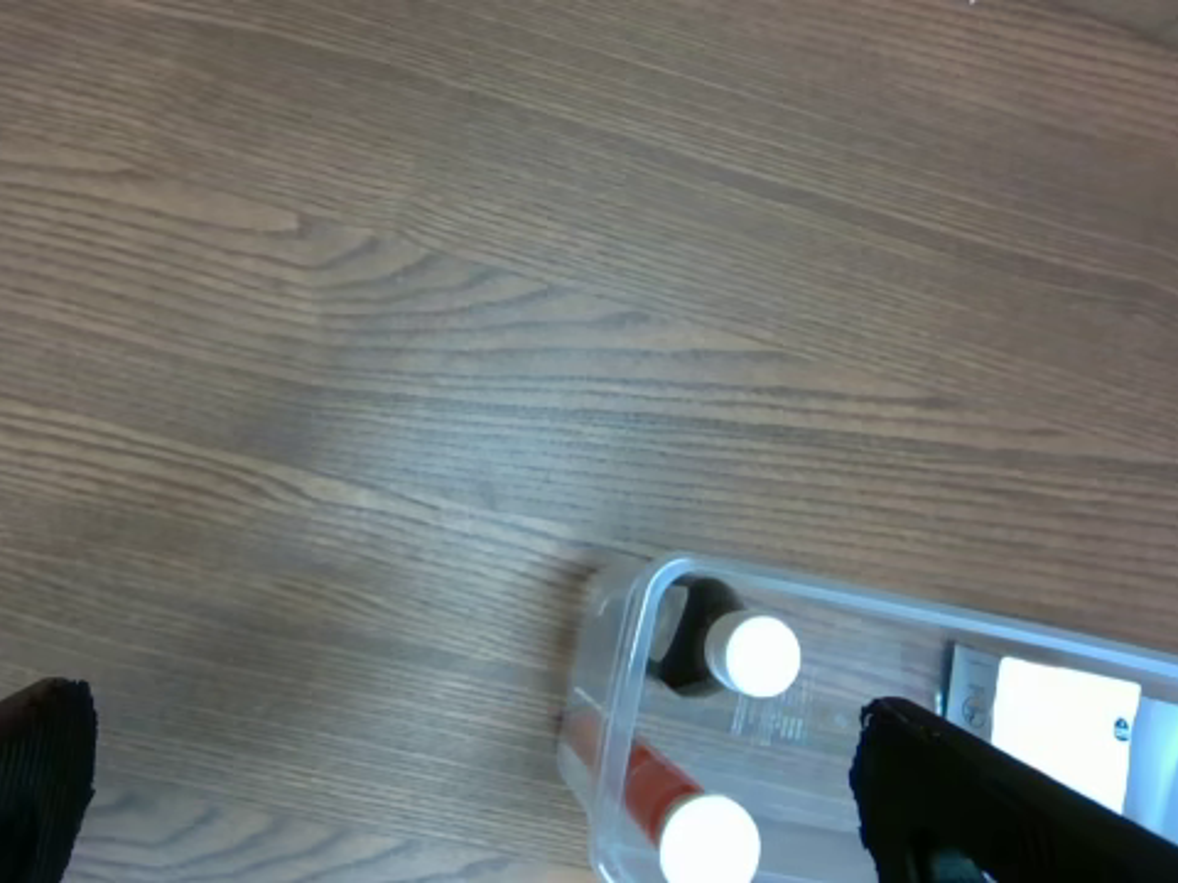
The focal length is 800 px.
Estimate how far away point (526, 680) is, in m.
0.40
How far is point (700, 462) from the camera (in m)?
0.42
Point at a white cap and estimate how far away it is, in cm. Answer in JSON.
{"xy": [749, 646], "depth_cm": 29.5}
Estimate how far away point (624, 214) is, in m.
0.42
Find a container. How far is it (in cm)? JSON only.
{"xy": [766, 749], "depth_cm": 41.2}
